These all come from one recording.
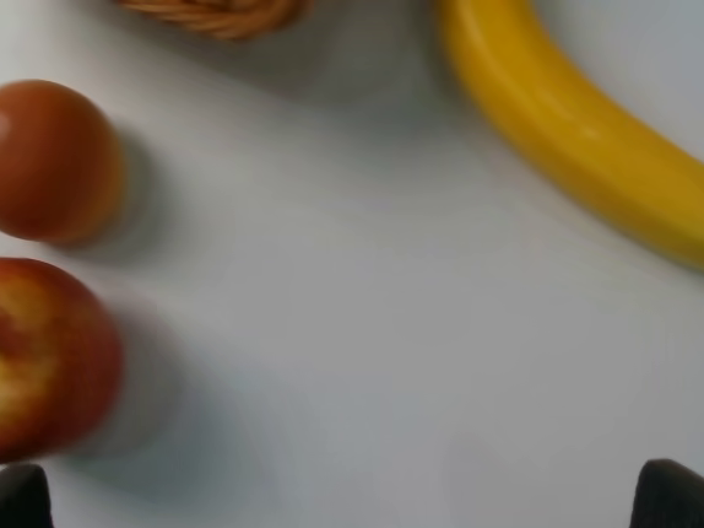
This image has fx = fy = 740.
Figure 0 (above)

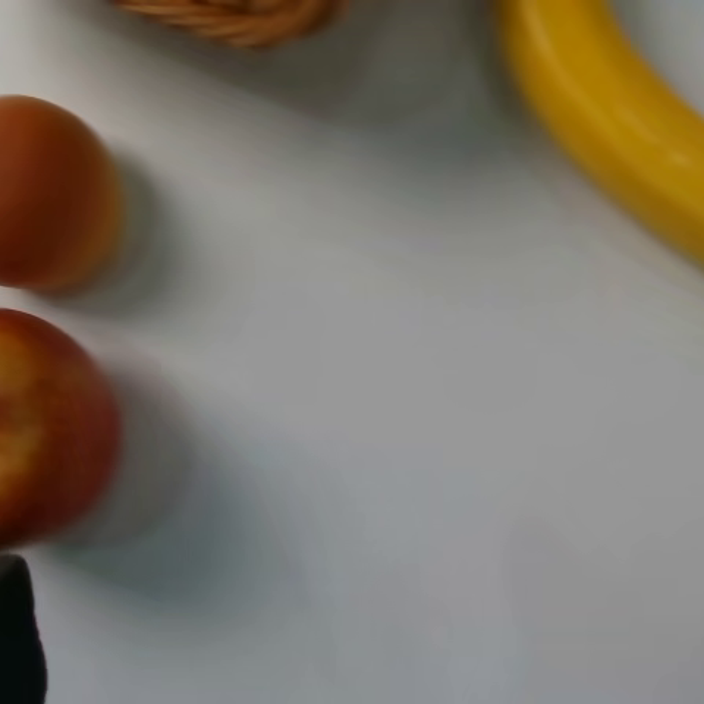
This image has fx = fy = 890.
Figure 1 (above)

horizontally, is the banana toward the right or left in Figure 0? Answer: right
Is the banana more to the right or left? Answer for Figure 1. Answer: right
